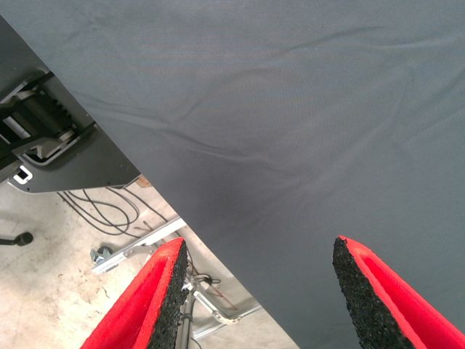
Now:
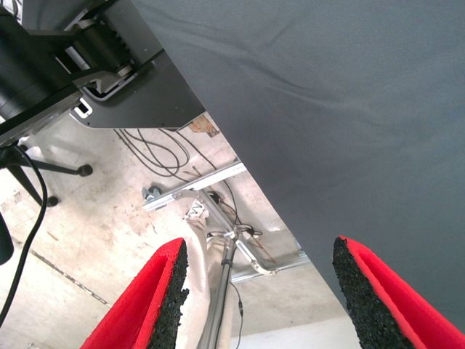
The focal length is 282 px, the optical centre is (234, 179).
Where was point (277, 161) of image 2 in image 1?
[205, 207]
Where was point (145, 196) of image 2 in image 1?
[94, 258]
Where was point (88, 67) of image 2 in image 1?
[28, 135]
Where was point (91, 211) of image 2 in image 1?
[32, 284]
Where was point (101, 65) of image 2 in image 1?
[41, 132]
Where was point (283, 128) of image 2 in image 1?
[205, 180]
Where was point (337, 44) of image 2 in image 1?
[235, 115]
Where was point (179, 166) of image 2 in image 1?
[129, 222]
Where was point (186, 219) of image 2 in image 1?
hidden
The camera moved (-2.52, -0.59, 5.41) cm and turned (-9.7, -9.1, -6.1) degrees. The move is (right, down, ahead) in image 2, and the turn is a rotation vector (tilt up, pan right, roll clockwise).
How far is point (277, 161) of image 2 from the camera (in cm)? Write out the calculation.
Same point in image 1: (205, 207)
Lens distortion: small
Corrected for the turn = (205, 207) rotated by (9.7, 9.1, 6.1) degrees = (250, 158)
Disparity in x = 250 - 277 = -27 px
Pixels from centre = 250 - 234 = 16 px
Depth = (focal length * move right - pixels from centre * move ahead) / disparity = (282 * (-2.52) - 16 * 5.41) / (-27) = (-710.64 - 86.56) / (-27) = -797.2 / (-27) = 29.5 cm
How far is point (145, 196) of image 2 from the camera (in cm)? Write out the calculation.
Same point in image 1: (94, 258)
Lens distortion: small
Corrected for the turn = (94, 258) rotated by (9.7, 9.1, 6.1) degrees = (145, 194)
Disparity in y = 194 - 196 = -2 px, too small to triangulate
Estimated depth ≈ 153.4 cm
